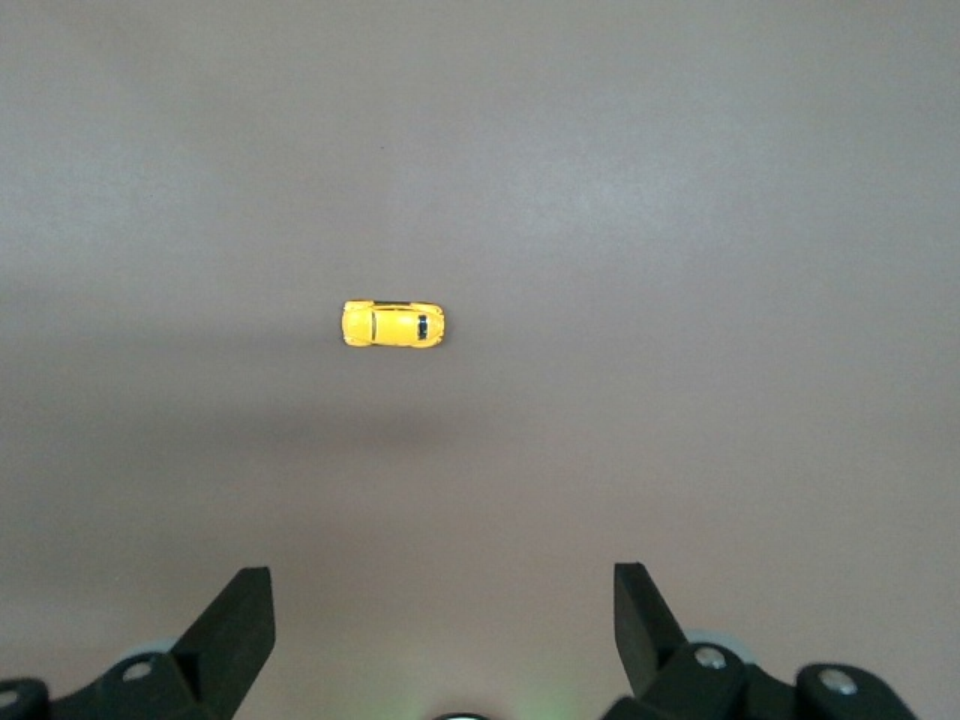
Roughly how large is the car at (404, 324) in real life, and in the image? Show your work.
Physical span ~ 10.4 cm
Edge pixels: (341, 323), (444, 326)
Span in pixels = sqrt((444 - 341)**2 + (326 - 323)**2) = 103 px
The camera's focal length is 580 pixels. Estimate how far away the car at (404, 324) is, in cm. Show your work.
Distance from the camera = focal length * physical span / span in pixels = 580 * 10.4 / 103 = 58.6 cm
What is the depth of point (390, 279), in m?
0.608
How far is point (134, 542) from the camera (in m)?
0.677
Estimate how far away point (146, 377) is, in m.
0.636
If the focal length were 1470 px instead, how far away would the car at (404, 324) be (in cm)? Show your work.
Distance from the camera = focal length * physical span / span in pixels = 1470 * 10.4 / 103 = 148.4 cm
